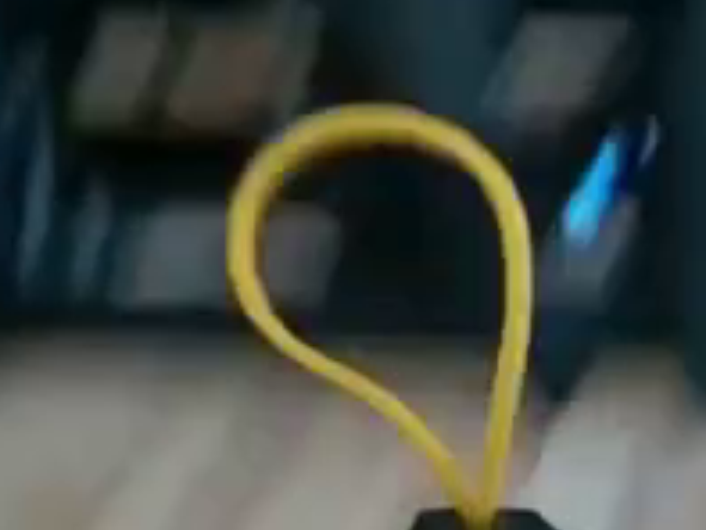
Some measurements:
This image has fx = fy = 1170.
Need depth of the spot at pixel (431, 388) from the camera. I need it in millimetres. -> Depth: 438 mm.
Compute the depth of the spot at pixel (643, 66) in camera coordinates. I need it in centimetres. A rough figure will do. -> I'd estimate 21 cm.
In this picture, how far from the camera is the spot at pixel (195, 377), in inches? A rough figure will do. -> Roughly 19 in from the viewpoint.
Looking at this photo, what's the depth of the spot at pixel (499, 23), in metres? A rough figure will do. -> Maybe 0.19 m.
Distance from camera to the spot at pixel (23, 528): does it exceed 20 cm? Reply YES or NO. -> YES
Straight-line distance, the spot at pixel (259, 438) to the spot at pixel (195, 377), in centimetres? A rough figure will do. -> About 7 cm.
